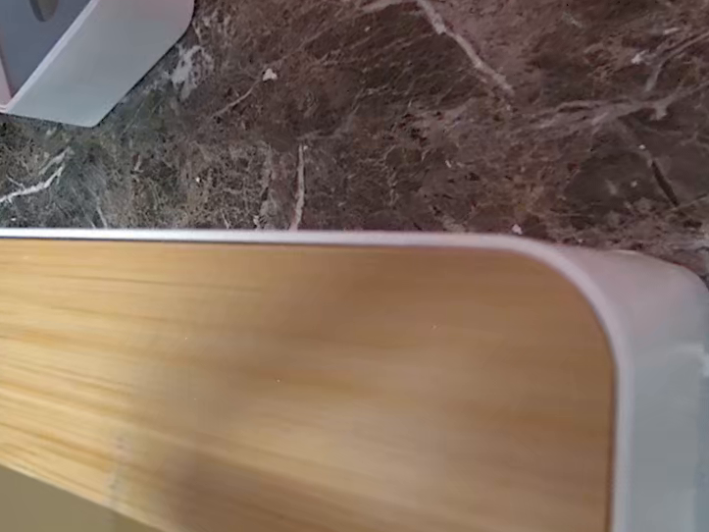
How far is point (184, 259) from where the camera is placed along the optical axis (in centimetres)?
10.7

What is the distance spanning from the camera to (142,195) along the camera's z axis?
396 millimetres

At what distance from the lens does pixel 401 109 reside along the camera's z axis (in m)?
0.300

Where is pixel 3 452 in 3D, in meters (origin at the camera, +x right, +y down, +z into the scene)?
(-0.078, 0.038, 0.140)

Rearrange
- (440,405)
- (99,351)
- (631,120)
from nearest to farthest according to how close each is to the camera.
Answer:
(440,405)
(99,351)
(631,120)

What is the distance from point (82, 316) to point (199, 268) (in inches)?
1.28

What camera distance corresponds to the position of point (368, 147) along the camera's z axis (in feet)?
1.016

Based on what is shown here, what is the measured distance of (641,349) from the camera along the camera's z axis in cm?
8.2

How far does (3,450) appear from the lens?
0.140 metres

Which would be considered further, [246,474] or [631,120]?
[631,120]

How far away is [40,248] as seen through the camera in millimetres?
130

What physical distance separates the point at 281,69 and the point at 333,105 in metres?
0.038

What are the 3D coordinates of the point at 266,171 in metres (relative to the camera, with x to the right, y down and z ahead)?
(-0.047, -0.045, 0.343)

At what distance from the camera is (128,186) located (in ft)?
1.323

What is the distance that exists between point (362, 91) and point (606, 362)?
0.830ft

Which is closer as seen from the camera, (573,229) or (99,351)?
(99,351)

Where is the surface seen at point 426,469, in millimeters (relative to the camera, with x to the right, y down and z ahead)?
(9, 24, 85)

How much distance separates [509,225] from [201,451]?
19.5 cm

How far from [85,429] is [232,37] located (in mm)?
274

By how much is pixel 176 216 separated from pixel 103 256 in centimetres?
26.8

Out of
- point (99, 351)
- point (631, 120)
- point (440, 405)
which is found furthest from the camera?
point (631, 120)

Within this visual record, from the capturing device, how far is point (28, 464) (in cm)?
13.4

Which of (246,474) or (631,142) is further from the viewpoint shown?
(631,142)
